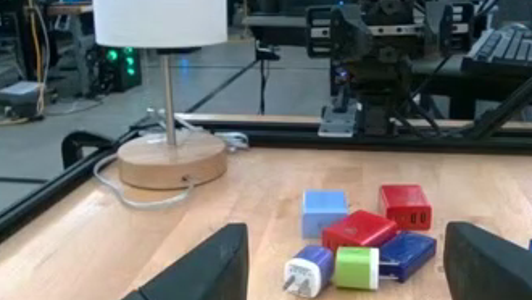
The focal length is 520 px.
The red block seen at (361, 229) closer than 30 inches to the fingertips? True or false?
True.
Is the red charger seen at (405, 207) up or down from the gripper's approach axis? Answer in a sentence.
In the gripper's own frame, pointing straight at the red charger seen at (405, 207) requires the gripper to move down.
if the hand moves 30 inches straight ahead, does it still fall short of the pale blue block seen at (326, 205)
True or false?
False.
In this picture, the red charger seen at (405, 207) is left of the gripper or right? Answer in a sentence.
I'd say right.
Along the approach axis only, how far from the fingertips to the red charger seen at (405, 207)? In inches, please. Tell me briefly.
About 14.2 inches.
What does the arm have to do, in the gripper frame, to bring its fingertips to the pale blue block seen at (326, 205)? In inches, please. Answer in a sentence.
It's 0.7 inches right, 6.8 inches down and 14.5 inches forward.
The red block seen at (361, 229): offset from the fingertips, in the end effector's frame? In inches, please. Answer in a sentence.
The fingertips will meet the red block seen at (361, 229) after a gripper-frame move of 1.9 inches right, 6.7 inches down and 12.5 inches forward.
